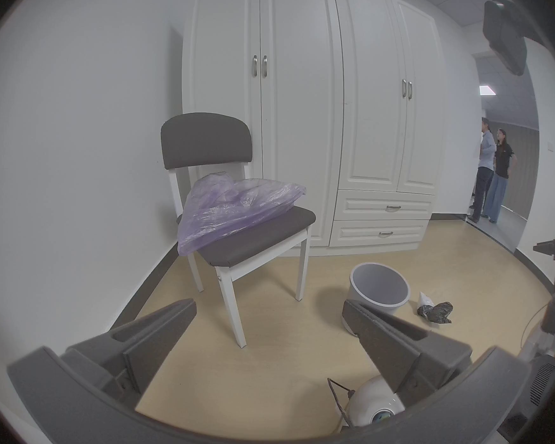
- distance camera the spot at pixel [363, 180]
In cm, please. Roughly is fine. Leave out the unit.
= 83
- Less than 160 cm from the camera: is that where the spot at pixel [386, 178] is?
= yes
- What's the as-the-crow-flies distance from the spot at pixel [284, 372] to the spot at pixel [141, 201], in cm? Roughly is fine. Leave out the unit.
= 98
